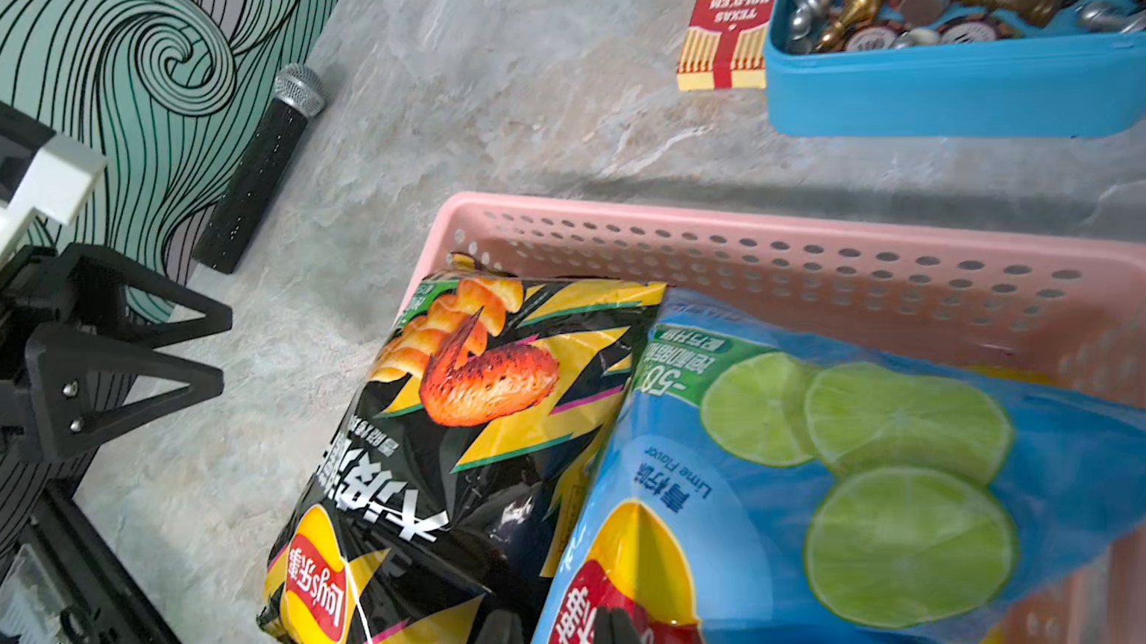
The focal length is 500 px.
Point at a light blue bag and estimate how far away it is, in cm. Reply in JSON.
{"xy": [825, 528], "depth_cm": 13.4}
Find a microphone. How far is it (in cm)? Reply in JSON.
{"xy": [263, 172], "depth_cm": 54.9}
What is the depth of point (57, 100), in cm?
50.5
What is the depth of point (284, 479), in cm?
42.8
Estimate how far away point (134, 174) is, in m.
0.570
